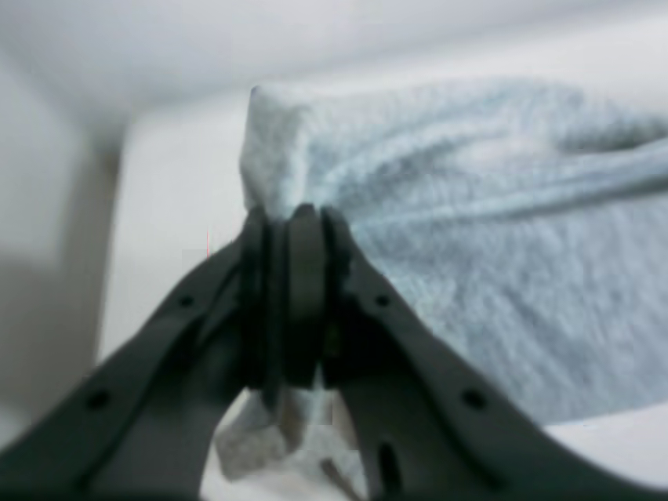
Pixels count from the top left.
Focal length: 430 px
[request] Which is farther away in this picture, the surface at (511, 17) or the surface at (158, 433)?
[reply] surface at (511, 17)
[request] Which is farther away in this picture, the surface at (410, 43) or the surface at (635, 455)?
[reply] surface at (410, 43)
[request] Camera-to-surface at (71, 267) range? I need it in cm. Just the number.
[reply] 59.8
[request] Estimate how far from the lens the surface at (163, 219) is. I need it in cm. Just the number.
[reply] 54.4
